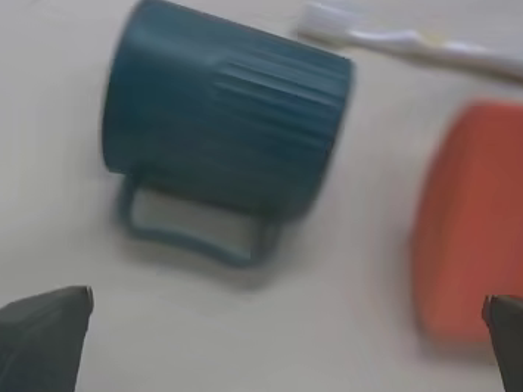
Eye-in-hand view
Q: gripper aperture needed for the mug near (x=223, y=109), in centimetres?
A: ~9 cm
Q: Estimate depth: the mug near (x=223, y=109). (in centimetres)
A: ~22 cm
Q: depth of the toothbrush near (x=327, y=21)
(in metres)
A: ~0.33 m
